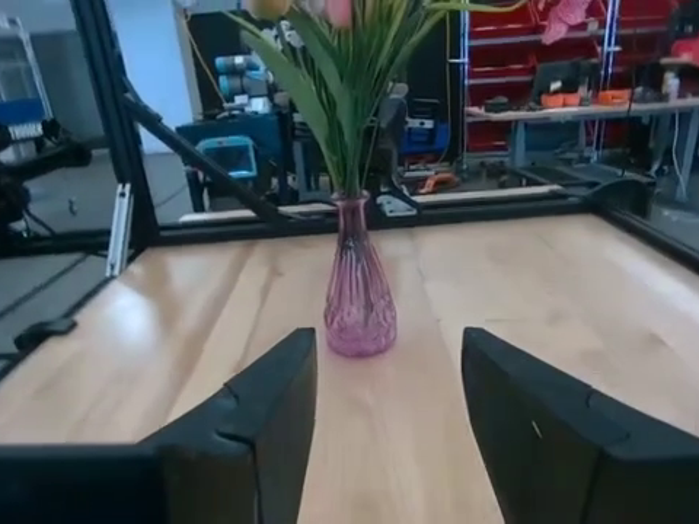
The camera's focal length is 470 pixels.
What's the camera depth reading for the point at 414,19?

32.8 centimetres.

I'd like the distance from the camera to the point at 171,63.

462.6 centimetres.

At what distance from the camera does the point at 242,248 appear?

72.9 centimetres.

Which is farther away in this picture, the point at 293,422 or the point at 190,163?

The point at 190,163.

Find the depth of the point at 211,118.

268.2 centimetres.

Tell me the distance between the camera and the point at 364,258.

42.1 centimetres.

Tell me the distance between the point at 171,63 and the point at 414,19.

500.0 centimetres.

